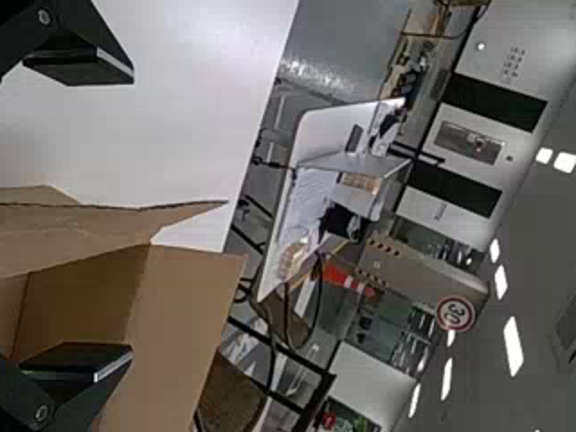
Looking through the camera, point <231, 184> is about 54.4 cm away.
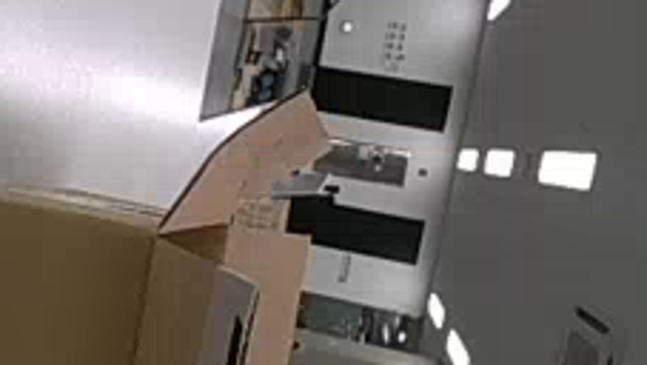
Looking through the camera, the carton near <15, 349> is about 20.0 cm away.
